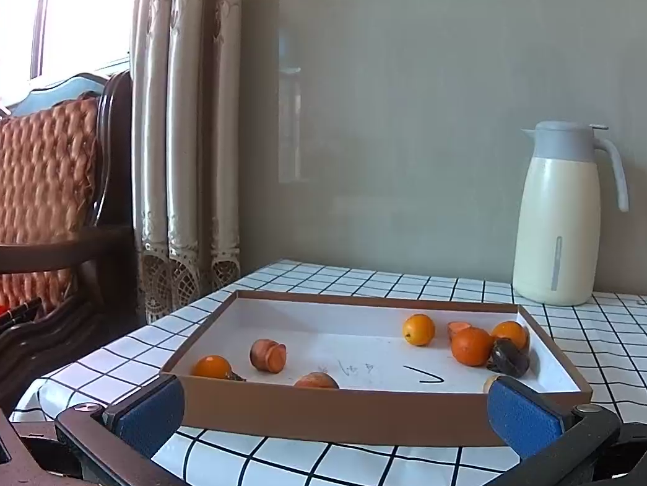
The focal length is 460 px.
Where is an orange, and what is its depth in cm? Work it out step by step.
Pixel: (470, 344)
Endpoints: (466, 364), (475, 327)
Span in pixels = √((475 - 466)² + (364 - 327)²) = 38 px
Actual span ≈ 3.9 cm
Depth = focal length × actual span / span in pixels = 460 × 3.9 / 38 = 47.2 cm
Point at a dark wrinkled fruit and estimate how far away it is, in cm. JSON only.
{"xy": [508, 361], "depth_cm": 41.5}
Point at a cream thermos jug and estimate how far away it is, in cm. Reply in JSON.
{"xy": [556, 255], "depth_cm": 62.1}
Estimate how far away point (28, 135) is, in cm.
93.0
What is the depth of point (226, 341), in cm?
47.7
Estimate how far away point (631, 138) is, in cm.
65.7
